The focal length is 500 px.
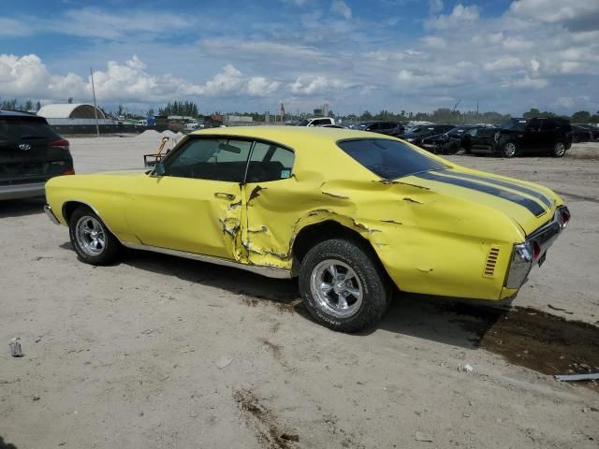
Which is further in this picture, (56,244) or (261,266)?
(56,244)

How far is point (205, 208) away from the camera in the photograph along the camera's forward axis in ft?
14.3

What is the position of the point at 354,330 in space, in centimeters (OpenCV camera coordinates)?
(41, 80, 377)

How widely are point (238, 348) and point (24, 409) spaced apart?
1.37 m

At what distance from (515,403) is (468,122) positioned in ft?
238

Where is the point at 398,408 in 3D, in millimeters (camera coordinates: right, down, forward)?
(574, 1068, 2896)

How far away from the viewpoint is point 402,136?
25484 mm

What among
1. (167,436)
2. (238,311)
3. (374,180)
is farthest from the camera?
(238,311)

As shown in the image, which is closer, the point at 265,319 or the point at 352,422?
the point at 352,422

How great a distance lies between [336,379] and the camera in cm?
321

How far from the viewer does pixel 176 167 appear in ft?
15.6

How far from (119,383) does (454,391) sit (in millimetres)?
2099

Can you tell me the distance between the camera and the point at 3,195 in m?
7.74

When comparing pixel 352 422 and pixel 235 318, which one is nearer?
pixel 352 422

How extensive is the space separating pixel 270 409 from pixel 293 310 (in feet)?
4.81

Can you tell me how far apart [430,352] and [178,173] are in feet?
9.05

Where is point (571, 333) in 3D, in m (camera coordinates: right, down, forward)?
(2.10, 0.84, 3.86)

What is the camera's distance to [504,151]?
2089 cm

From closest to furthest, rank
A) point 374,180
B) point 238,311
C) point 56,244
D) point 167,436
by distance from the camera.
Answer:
1. point 167,436
2. point 374,180
3. point 238,311
4. point 56,244

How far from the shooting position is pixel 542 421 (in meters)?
2.76

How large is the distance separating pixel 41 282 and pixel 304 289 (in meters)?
2.83

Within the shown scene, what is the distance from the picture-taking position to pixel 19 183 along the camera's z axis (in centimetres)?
792

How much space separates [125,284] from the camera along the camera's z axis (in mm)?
4930
